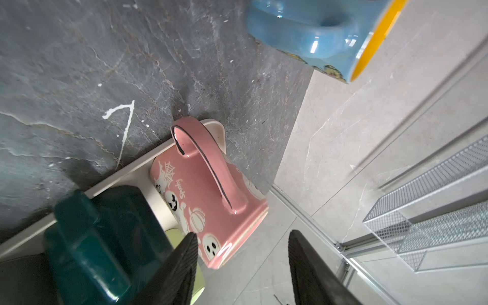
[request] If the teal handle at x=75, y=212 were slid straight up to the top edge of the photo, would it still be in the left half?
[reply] yes
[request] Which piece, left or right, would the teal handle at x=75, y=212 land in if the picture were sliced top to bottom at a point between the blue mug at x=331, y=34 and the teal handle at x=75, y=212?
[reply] left
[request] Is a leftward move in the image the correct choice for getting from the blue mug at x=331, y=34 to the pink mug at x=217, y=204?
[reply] yes
